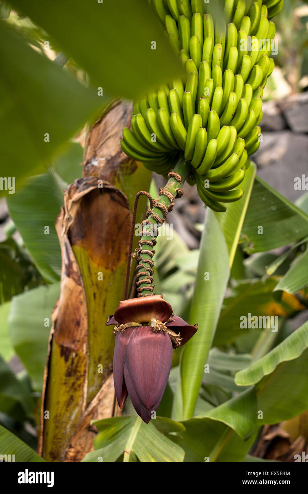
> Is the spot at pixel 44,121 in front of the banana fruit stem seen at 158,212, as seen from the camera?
yes
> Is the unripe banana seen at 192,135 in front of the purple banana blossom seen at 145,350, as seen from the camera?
no
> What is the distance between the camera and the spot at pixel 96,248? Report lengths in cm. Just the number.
153.5
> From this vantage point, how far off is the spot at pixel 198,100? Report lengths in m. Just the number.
1.143
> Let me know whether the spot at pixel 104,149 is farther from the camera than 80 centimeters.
yes
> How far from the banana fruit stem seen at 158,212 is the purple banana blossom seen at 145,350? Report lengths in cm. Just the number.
29.5
